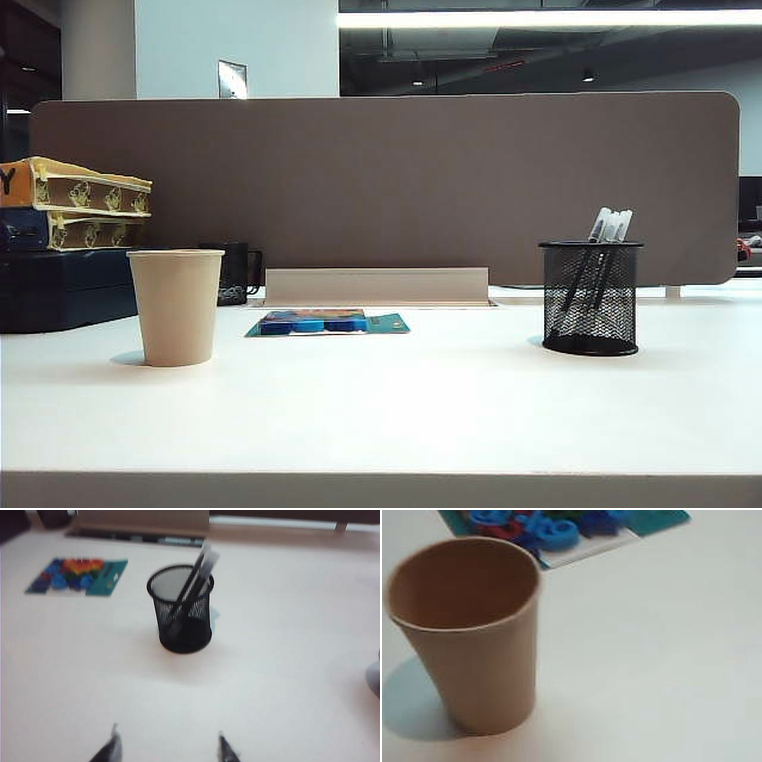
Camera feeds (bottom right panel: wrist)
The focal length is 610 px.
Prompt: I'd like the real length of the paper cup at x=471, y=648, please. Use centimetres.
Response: 10.5 cm.

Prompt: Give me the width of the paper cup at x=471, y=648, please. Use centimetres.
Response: 6.6 cm.

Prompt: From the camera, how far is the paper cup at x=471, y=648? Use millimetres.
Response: 288 mm.

